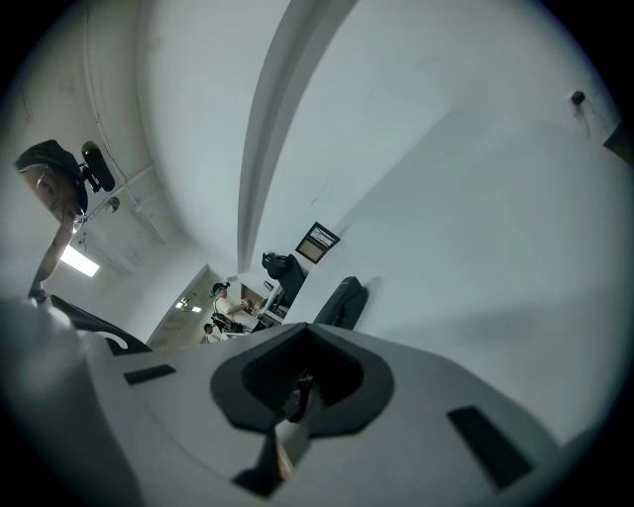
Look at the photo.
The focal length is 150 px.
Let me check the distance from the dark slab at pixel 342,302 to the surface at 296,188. approx 32.8 in
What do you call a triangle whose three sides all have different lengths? A scalene triangle
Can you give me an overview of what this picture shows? A fisheye view, tilted to one side, shows a room with pale walls and a grey surface with a dark angular-edged opening in the foreground. A person wearing a dark cap leans in at the left, and other people are visible further back. Dark chairs and a framed item on the wall can be seen near the middle.
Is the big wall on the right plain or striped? Plain
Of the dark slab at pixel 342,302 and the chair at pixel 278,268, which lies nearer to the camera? That would be the dark slab.
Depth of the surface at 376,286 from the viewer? I'd say 10.7 in.
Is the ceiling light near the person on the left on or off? On
